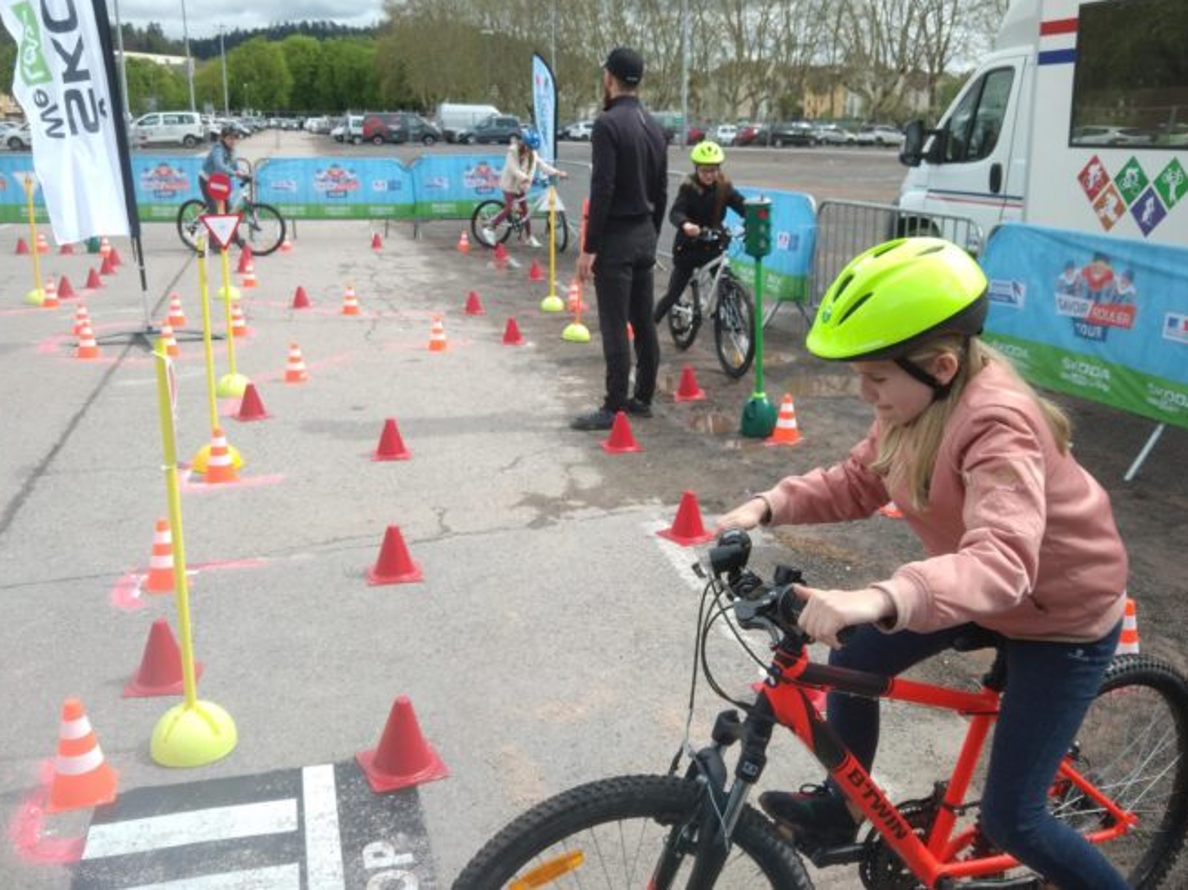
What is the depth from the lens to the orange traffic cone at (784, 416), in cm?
727.7
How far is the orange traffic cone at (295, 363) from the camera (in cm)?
888.3
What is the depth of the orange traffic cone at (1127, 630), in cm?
384.8
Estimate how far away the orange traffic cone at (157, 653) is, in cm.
410.5
